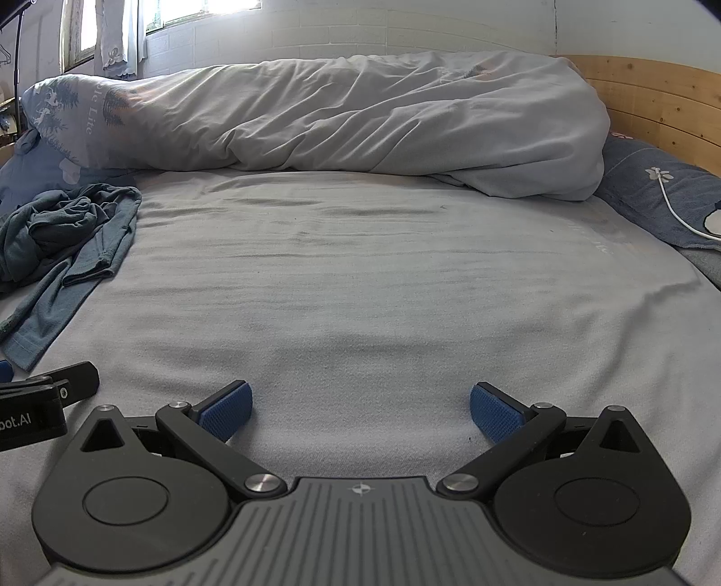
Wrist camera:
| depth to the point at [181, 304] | 8 inches. |
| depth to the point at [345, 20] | 33 inches. |
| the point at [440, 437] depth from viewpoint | 5 inches. |
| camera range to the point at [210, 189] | 17 inches. |
